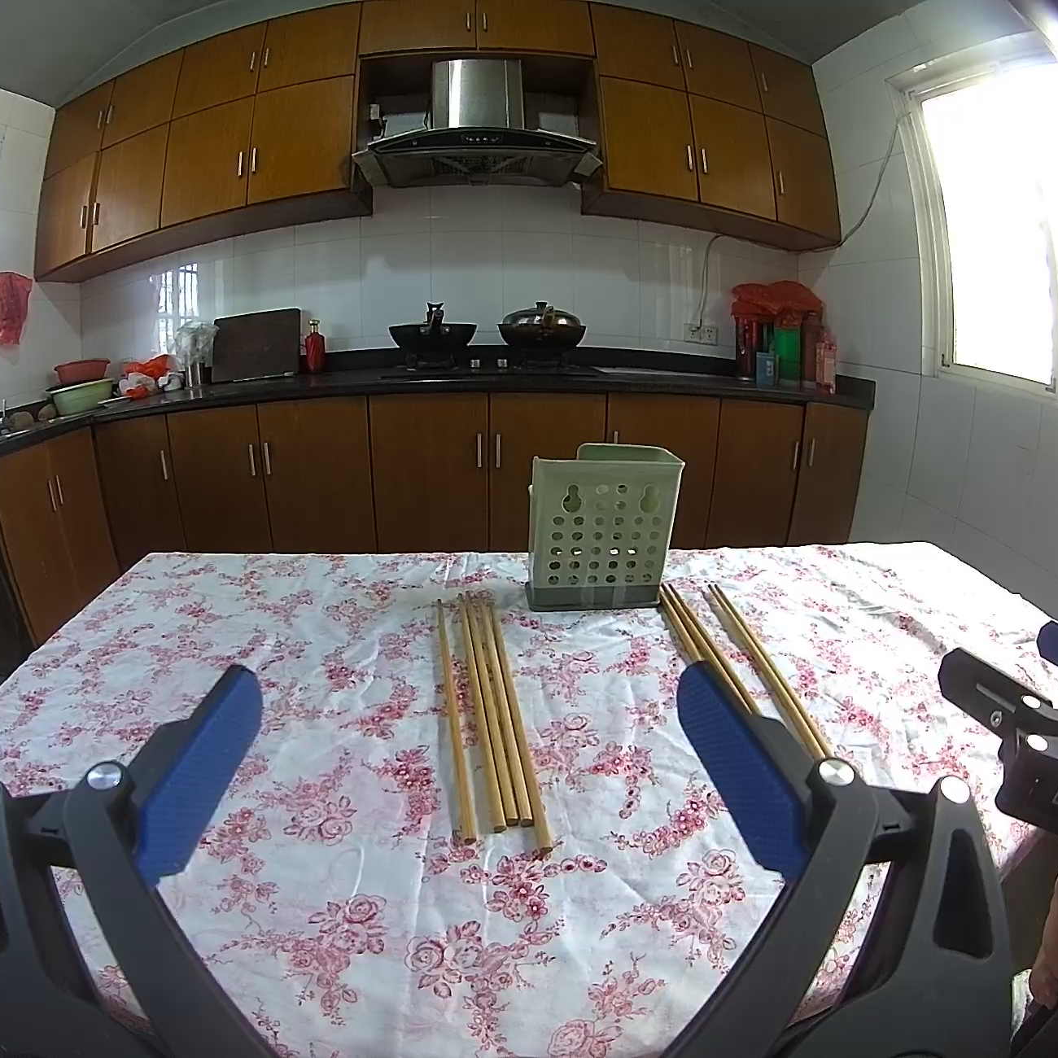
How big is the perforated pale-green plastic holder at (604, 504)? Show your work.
True size: about 15.7 cm
Opposite edges: (601, 608), (608, 444)
Size in the image = sqrt((608 - 601)^2 + (608 - 444)^2) = 164 px
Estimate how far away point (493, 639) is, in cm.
41.2
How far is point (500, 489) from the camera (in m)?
1.631
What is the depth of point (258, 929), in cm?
16.3
